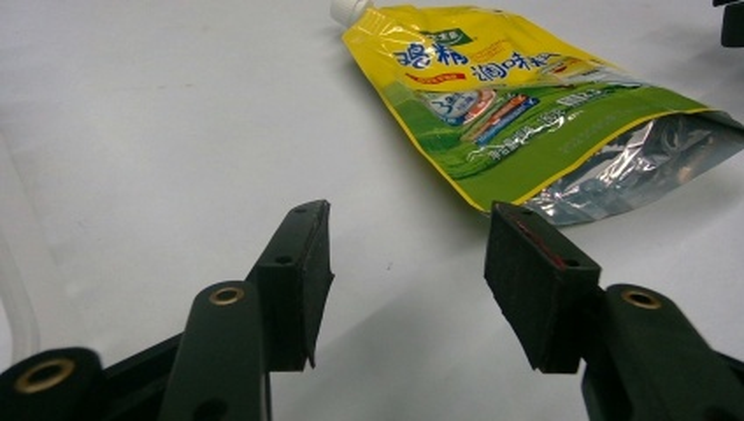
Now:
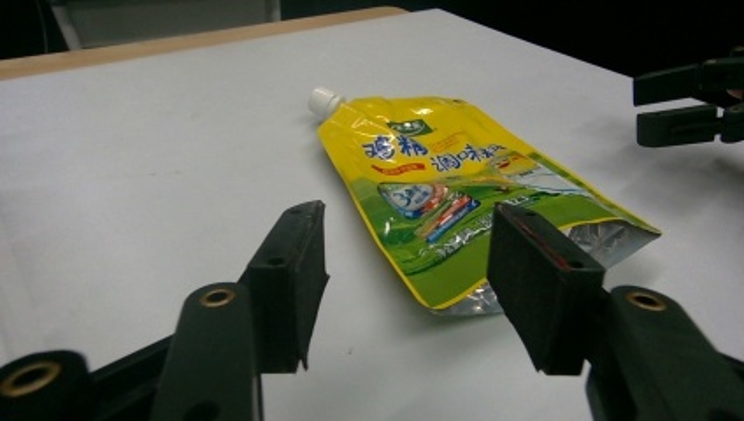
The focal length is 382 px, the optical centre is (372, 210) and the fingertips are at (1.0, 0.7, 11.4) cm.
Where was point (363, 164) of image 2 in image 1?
[396, 70]
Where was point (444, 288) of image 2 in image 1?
[502, 191]
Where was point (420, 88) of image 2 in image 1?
out of view
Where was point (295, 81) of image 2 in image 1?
out of view
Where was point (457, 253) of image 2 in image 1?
[514, 154]
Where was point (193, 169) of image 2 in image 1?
[207, 81]
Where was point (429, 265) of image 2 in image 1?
[480, 169]
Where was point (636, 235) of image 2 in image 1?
[724, 141]
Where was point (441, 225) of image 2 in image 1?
[493, 126]
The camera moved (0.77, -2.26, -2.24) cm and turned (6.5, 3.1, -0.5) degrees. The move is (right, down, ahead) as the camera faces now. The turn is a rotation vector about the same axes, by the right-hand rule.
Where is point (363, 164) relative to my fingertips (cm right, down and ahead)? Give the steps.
Same point in image 1: (396, 70)
Lens distortion: small
Without the rotation = (396, 70) rotated by (-6.5, -3.1, 0.5) degrees = (376, 118)
Shift in y = 118 - 164 = -46 px
Pixels from centre = 118 - 210 = -92 px
Depth = (focal length * move down - pixels from centre * move ahead) / shift = (382 * (-2.26) - (-92) * (-2.24)) / (-46) = (-863.32 - 206.08) / (-46) = -1069.4 / (-46) = 23.2 cm
Right of the camera = (x - centre x) * depth / focal length = (363 - 372) * 23.2 / 382 = -0.5 cm
Down from the camera = (y - centre y) * depth / focal length = (164 - 210) * 23.2 / 382 = -2.8 cm
From the fingertips = (right, down, depth) - fingertips = (-0.5, -2.8, 23.2) - (1.0, 0.7, 11.4) = (-1.5, -3.5, 11.8) cm
Between the fingers? no
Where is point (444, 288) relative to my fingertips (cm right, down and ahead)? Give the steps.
Same point in image 1: (502, 191)
Lens distortion: small
Without the rotation = (502, 191) rotated by (-6.5, -3.1, 0.5) degrees = (479, 235)
Shift in y = 235 - 288 = -53 px
Pixels from centre = 235 - 210 = 25 px
Depth = (focal length * move down - pixels from centre * move ahead) / shift = (382 * (-2.26) - 25 * (-2.24)) / (-53) = (-863.32 - (-56)) / (-53) = -807.32 / (-53) = 15.2 cm
Right of the camera = (x - centre x) * depth / focal length = (444 - 372) * 15.2 / 382 = 2.9 cm
Down from the camera = (y - centre y) * depth / focal length = (288 - 210) * 15.2 / 382 = 3.1 cm
From the fingertips = (right, down, depth) - fingertips = (2.9, 3.1, 15.2) - (1.0, 0.7, 11.4) = (1.9, 2.4, 3.8) cm
Between the fingers? no
